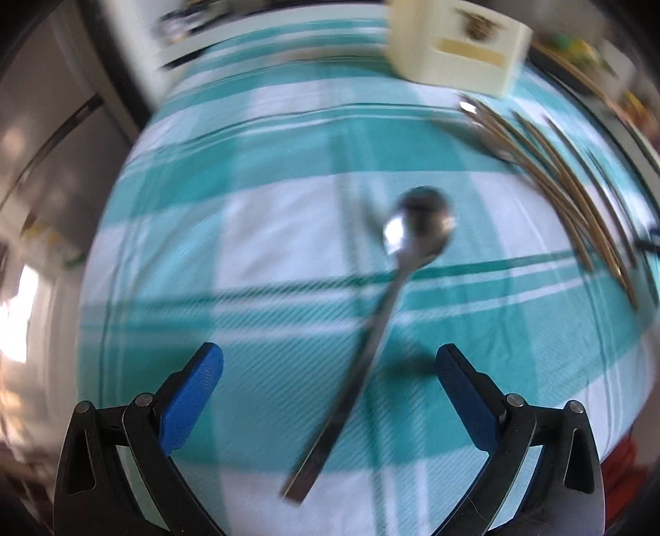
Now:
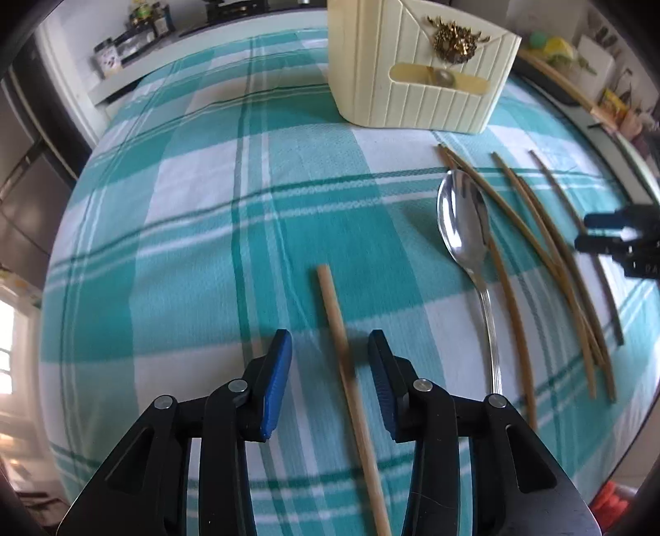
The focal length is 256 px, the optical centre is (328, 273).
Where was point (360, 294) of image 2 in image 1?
[426, 159]
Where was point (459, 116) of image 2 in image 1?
[487, 82]
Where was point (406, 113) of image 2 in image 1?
[449, 74]
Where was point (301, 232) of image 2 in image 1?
[381, 125]
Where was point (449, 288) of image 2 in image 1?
[487, 168]
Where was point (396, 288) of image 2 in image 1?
[451, 160]
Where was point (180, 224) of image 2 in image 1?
[281, 118]
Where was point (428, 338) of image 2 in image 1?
[477, 190]
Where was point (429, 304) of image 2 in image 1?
[475, 173]
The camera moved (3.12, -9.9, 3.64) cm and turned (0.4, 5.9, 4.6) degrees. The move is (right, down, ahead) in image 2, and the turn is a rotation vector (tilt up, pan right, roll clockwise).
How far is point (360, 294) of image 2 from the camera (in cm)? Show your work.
Same point in image 1: (426, 159)
Lens distortion: too large to triangulate
Depth by eye ≈ 13.6 cm
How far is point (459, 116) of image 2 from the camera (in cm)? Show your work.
Same point in image 1: (487, 82)
Lens distortion: too large to triangulate
Depth by eye ≈ 18.2 cm
